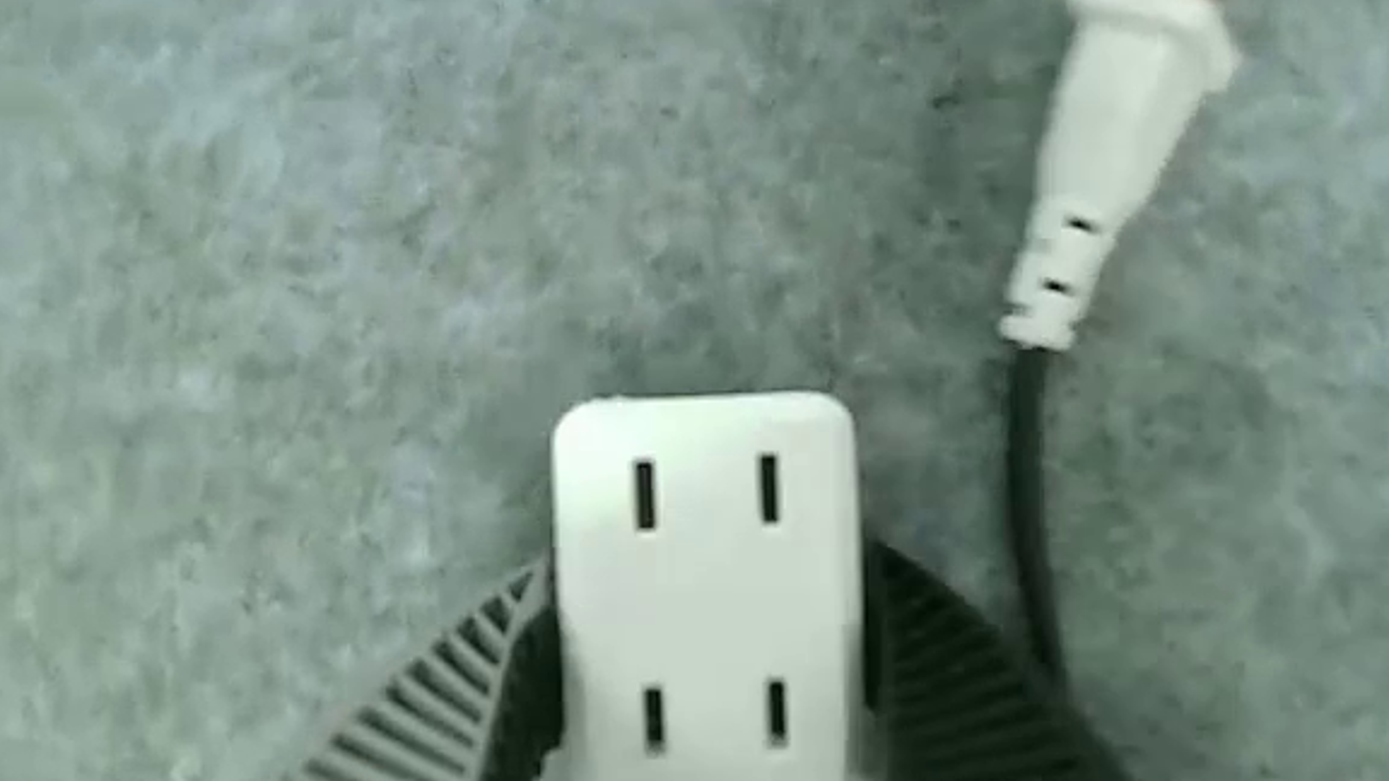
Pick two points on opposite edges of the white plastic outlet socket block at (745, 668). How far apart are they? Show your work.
Real size ≈ 2.7 cm
Opposite edges: (565, 676), (857, 664)
Apparent size = sqrt((857 - 565)^2 + (676 - 664)^2) = 292 px
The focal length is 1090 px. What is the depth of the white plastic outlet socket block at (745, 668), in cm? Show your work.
Depth = focal length * real size / apparent size = 1090 * 2.7 / 292 = 10.1 cm
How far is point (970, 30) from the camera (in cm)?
12.8
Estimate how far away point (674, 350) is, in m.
0.129
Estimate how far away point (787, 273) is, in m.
0.129
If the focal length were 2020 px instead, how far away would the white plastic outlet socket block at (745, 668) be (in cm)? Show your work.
Depth = focal length * real size / apparent size = 2020 * 2.7 / 292 = 18.7 cm
